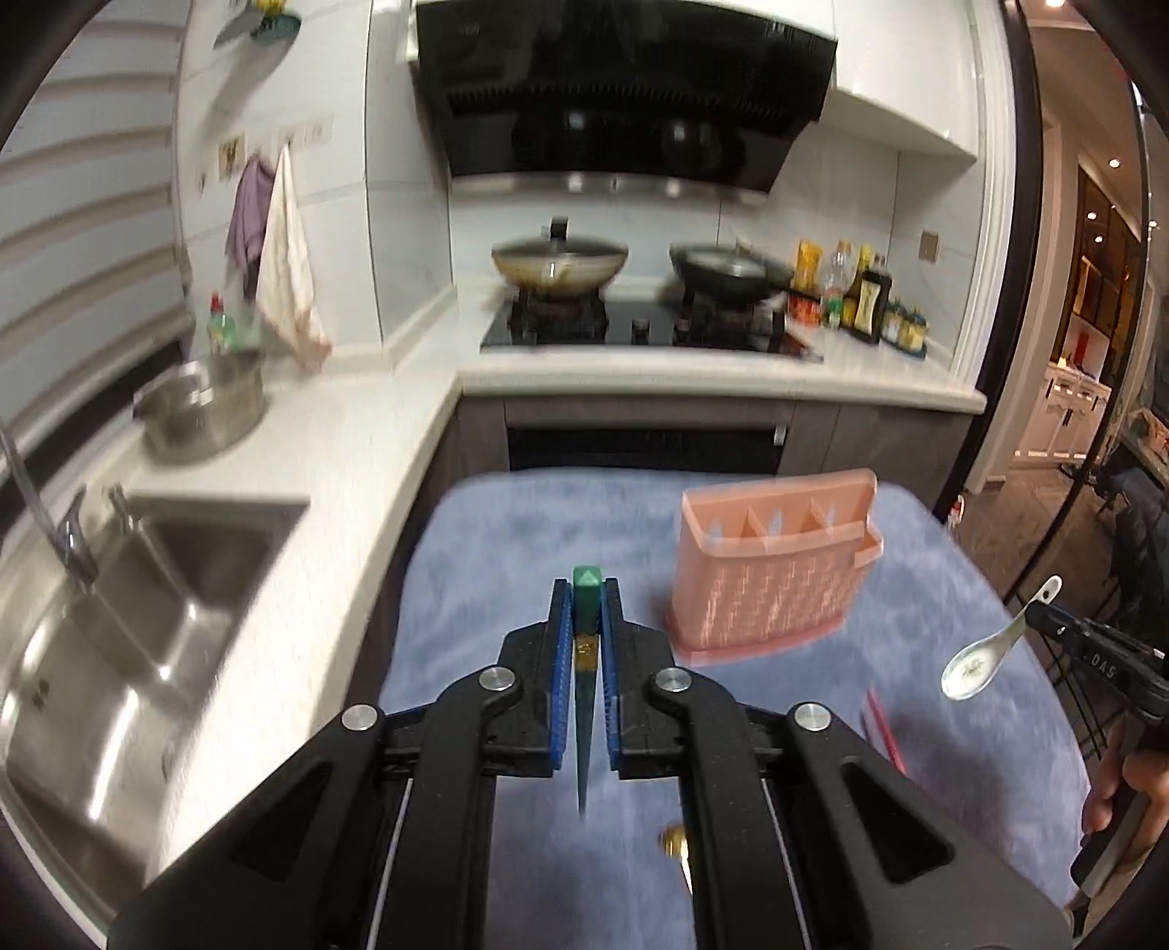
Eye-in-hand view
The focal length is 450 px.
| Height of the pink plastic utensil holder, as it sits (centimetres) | 14.1 |
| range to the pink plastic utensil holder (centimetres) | 31.0 |
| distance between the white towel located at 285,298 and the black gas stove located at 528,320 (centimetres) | 54.2 |
